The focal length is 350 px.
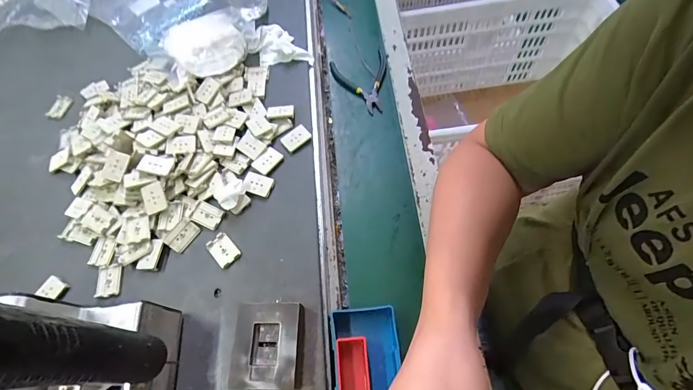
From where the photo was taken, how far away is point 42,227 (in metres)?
0.459

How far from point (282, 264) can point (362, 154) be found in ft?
0.632

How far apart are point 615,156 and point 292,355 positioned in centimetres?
32.7

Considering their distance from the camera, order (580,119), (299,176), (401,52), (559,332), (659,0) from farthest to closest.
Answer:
1. (401,52)
2. (299,176)
3. (559,332)
4. (580,119)
5. (659,0)

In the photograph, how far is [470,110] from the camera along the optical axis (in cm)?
111.4

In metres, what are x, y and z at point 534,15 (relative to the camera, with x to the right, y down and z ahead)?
(0.500, -0.478, 0.943)

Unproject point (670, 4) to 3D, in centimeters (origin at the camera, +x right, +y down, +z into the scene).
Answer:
(19.3, -11.3, 21.1)

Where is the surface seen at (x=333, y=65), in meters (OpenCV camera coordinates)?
(-0.021, -0.213, 0.583)

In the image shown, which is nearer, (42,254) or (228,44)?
(42,254)

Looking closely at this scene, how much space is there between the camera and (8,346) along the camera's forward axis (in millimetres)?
163

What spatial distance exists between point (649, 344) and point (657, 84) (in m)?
0.201

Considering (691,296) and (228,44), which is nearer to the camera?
(691,296)

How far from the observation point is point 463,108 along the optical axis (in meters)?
1.121

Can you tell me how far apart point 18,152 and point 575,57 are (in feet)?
2.312

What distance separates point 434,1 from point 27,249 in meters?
1.941

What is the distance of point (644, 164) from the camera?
0.242 metres

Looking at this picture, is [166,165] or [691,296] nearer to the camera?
[691,296]

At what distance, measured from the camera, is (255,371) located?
34.6 centimetres

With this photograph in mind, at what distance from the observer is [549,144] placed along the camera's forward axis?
30.7cm

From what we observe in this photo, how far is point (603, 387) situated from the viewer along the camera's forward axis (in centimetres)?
32.8

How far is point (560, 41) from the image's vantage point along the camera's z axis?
102.1cm

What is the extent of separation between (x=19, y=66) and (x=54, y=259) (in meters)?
0.381

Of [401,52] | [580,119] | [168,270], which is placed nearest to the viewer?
[580,119]
